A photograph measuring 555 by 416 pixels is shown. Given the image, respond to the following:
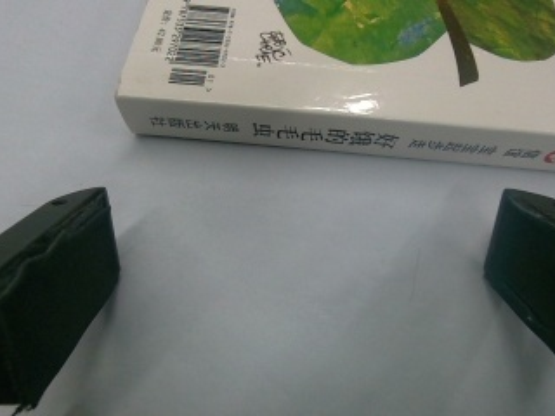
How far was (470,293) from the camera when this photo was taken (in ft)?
0.310

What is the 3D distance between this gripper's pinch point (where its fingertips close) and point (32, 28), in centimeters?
11.3

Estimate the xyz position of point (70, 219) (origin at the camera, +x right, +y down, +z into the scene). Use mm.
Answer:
(-39, 2, 70)

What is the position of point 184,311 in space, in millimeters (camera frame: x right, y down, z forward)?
(-23, 25, 92)

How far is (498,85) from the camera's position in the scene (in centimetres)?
10.1

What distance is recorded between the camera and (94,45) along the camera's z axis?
124 mm

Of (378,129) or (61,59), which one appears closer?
(378,129)

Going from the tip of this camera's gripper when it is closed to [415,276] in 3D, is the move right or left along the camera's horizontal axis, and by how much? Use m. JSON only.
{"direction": "right", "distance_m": 0.025}

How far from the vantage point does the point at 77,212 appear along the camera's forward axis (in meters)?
0.073

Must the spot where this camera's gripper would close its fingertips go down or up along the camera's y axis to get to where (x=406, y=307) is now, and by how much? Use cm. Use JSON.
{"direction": "down", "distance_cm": 2.3}

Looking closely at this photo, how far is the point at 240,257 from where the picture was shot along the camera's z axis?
9.7 cm

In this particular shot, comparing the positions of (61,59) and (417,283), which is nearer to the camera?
(417,283)

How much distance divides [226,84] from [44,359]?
7.3 cm

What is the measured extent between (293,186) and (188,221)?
3.0 cm

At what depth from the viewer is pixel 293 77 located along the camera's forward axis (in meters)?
0.101

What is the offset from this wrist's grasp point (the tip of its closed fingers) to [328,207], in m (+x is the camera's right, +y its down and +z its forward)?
(0.004, -0.002, -0.009)

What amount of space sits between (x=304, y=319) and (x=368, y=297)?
17 mm

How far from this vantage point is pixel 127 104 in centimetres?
9.9

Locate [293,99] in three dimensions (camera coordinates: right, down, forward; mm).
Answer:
(4, -28, 98)

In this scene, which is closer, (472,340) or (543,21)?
(472,340)

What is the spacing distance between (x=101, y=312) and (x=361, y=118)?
0.265 feet

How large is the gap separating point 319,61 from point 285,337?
73mm

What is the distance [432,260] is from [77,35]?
133mm

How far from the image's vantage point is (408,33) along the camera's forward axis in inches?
4.25

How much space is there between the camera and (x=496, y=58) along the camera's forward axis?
105mm
